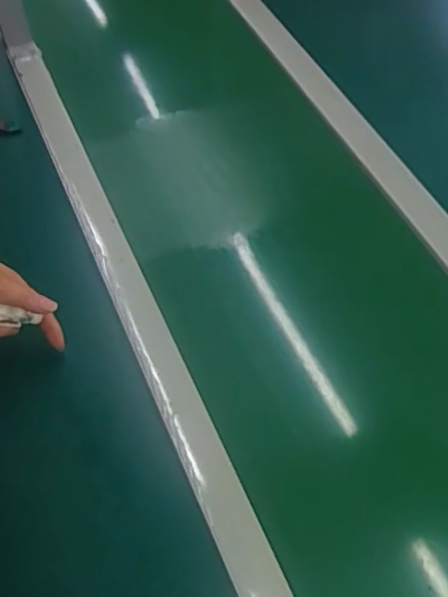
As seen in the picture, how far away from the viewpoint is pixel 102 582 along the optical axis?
472mm

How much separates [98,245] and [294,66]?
0.381 meters

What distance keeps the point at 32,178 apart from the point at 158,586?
477 millimetres

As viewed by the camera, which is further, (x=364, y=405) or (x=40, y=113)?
(x=364, y=405)

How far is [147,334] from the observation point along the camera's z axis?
1.949ft

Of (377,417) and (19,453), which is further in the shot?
(377,417)

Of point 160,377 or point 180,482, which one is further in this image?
point 160,377

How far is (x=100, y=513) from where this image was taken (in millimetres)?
506

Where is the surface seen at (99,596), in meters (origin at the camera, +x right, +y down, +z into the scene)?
(-0.101, 0.244, 0.465)

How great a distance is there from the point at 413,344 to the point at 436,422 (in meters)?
0.155

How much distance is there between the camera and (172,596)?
465mm

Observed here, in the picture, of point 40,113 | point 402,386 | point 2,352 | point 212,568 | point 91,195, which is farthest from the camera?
point 402,386

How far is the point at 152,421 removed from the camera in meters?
0.539

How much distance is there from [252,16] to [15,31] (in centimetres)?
33.1

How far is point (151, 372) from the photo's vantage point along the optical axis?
1.852 feet

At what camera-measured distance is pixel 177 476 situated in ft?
1.692

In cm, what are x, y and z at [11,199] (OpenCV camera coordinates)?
(-25.1, -11.7, 68.8)

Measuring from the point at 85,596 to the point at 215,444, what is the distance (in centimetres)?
16.7

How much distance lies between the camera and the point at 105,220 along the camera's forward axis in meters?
0.671

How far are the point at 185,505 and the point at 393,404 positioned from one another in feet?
1.745

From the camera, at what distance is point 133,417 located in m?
0.543

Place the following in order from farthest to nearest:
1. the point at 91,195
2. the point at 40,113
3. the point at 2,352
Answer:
1. the point at 40,113
2. the point at 91,195
3. the point at 2,352

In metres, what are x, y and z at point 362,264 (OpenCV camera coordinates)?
(0.180, -0.043, 0.774)
